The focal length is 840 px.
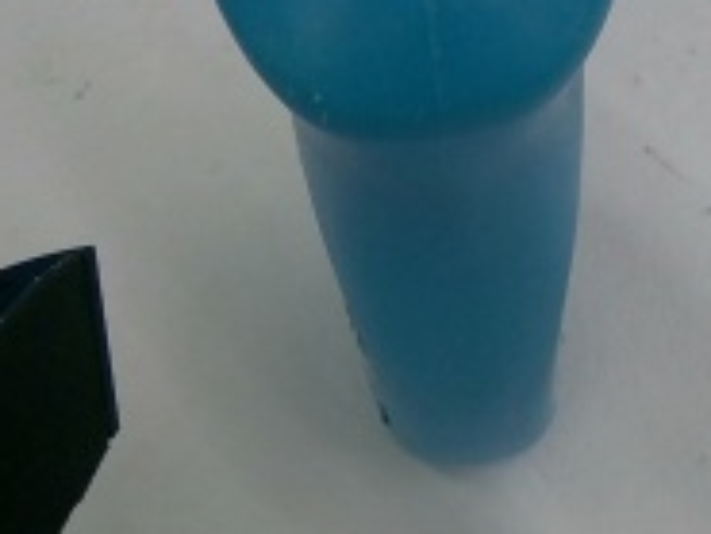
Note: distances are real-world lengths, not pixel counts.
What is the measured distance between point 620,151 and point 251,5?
184mm

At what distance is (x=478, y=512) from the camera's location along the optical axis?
7.99 inches

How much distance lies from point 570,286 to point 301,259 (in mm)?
77

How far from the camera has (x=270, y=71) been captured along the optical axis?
0.286 feet

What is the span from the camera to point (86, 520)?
8.57 inches

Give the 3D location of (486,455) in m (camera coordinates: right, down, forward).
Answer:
(0.031, 0.044, 0.199)

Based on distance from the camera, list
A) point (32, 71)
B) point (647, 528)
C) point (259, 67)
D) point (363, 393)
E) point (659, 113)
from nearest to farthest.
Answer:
point (259, 67), point (647, 528), point (363, 393), point (659, 113), point (32, 71)

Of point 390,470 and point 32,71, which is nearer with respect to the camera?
point 390,470

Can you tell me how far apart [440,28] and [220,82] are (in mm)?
214

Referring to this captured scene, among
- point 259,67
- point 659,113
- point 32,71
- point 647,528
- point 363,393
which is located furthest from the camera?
point 32,71

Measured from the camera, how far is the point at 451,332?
139 mm

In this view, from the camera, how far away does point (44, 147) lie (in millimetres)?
280

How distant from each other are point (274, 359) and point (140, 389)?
38mm

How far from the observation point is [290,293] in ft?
0.785

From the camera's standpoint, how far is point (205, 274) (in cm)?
24.7

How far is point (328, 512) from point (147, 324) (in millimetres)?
76

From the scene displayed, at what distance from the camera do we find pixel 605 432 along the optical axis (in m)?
0.207

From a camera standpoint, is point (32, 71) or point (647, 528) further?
point (32, 71)

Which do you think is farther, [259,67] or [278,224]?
[278,224]

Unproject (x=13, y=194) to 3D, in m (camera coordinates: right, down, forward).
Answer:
(-0.110, -0.024, 0.274)

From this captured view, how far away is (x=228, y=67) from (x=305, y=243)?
7.8 cm

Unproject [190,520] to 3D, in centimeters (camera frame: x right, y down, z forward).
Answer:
(-4.1, 6.3, 21.3)

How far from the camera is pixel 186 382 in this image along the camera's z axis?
0.232 m
